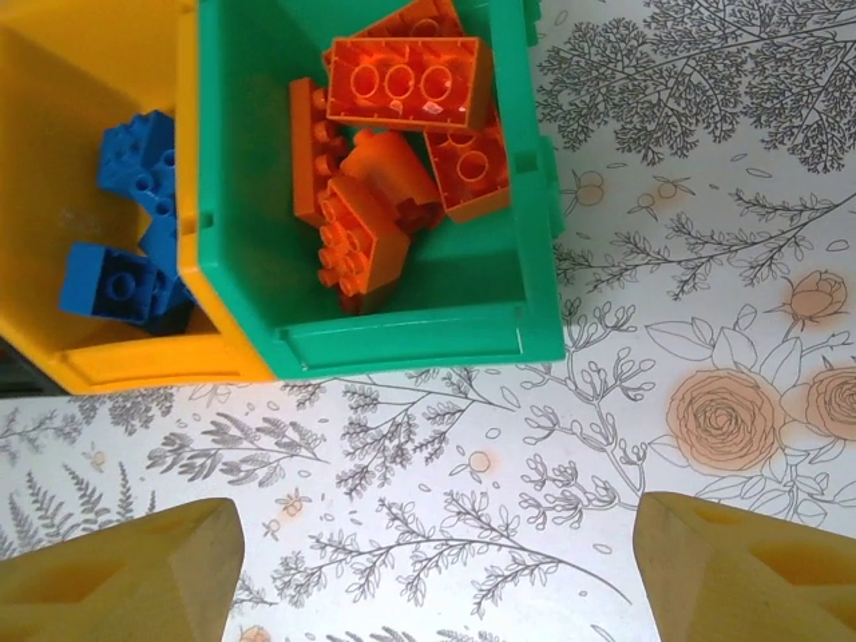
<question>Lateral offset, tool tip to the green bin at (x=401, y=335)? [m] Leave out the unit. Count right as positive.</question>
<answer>-0.012</answer>
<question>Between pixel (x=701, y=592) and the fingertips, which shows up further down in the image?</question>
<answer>pixel (x=701, y=592)</answer>
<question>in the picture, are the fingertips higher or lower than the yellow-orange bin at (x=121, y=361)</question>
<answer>lower</answer>
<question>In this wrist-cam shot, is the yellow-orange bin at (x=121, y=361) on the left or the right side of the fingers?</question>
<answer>left</answer>
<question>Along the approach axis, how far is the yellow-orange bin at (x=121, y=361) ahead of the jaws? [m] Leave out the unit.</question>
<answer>0.141</answer>
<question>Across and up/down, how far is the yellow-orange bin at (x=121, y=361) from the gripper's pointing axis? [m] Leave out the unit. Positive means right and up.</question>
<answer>[-0.144, -0.047]</answer>
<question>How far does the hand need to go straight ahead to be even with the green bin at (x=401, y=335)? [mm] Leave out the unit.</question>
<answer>107</answer>
